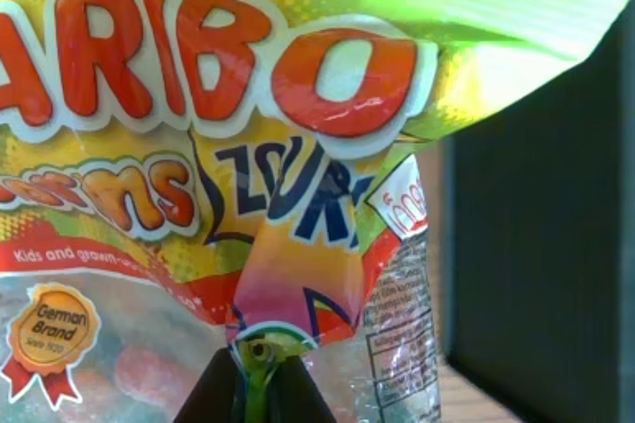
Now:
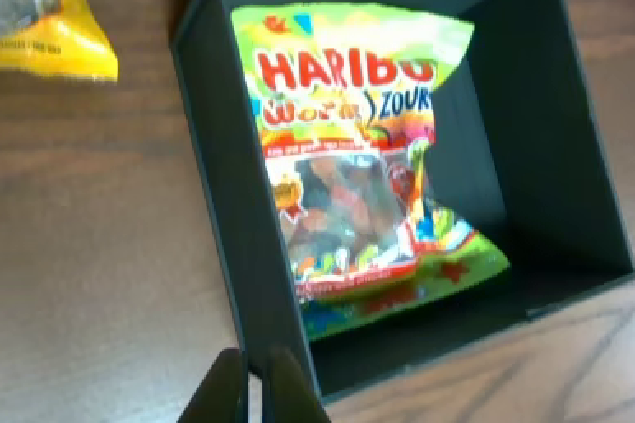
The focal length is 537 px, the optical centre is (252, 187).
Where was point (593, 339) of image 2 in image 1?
out of view
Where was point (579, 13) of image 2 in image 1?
out of view
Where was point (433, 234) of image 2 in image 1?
out of view
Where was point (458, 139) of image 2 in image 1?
out of view
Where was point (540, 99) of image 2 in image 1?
out of view
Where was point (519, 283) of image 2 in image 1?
out of view
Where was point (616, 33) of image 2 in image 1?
out of view
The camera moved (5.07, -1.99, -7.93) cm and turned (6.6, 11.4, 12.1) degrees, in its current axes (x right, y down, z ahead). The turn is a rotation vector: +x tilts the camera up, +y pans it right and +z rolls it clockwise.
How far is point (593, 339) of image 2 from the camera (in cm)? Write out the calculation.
Match in image 1: out of view, so can't triangulate
Depth by eye ≈ 36.6 cm
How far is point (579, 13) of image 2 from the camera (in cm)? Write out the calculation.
Match in image 1: out of view, so can't triangulate
Depth by eye ≈ 39.9 cm
